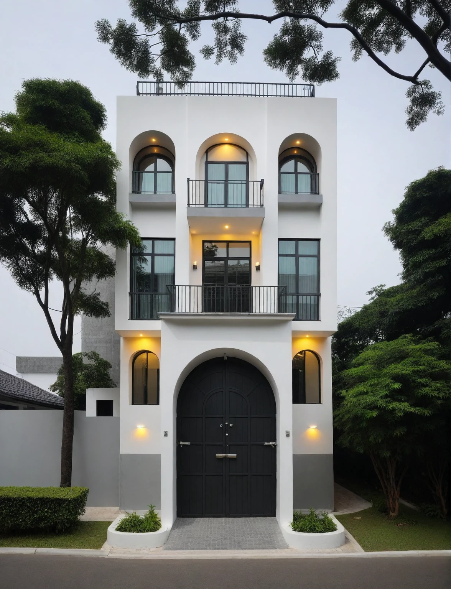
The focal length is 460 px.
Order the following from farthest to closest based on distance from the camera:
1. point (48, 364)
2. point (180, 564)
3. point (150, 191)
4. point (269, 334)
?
point (48, 364) → point (150, 191) → point (269, 334) → point (180, 564)

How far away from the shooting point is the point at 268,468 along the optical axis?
11.0 meters

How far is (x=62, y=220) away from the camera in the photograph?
1099 cm

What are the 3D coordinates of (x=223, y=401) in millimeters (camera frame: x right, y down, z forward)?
(-61, 2594, 11242)

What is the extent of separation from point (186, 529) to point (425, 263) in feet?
28.6

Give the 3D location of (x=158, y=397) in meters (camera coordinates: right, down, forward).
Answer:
(-1.73, 2.68, 12.05)

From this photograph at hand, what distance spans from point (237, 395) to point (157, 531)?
3503 mm

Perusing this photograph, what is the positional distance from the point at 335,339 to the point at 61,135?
1066 centimetres

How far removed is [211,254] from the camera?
12.6 meters

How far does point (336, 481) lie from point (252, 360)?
20.0ft

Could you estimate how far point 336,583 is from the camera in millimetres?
7348

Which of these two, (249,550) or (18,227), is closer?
(249,550)

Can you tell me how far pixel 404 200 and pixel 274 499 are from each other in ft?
30.0

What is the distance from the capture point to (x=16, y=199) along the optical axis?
1112 cm

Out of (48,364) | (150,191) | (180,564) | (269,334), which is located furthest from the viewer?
(48,364)

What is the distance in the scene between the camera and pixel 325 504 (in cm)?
1139

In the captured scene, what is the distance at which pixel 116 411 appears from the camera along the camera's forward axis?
12570mm

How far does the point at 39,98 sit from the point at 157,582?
34.5 ft

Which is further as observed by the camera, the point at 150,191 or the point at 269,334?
the point at 150,191

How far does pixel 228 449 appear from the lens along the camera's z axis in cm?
1102

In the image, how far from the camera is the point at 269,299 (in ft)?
39.2

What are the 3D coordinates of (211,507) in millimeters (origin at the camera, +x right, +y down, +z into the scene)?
(-336, 4973, 10805)

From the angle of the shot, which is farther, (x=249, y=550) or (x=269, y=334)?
(x=269, y=334)
